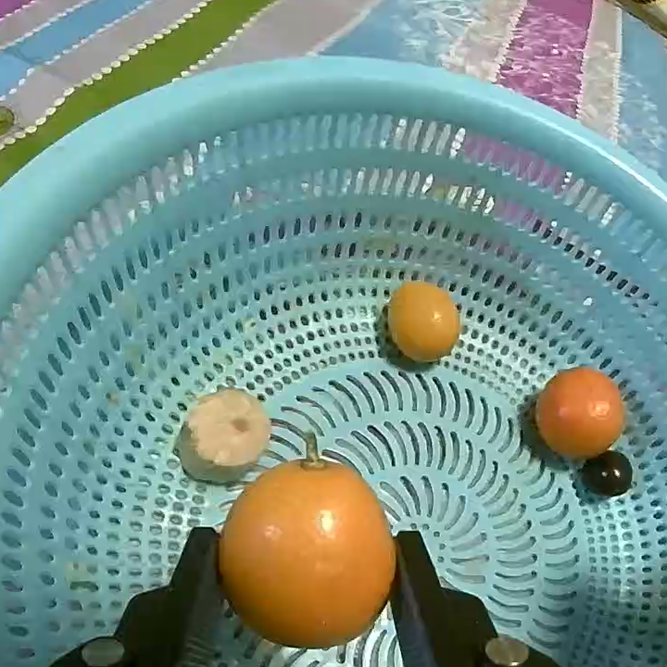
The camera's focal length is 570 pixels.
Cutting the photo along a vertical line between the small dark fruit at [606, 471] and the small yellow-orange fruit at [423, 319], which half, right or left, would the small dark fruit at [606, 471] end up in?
right

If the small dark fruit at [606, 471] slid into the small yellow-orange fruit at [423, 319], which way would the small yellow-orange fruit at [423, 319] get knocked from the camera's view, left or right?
left

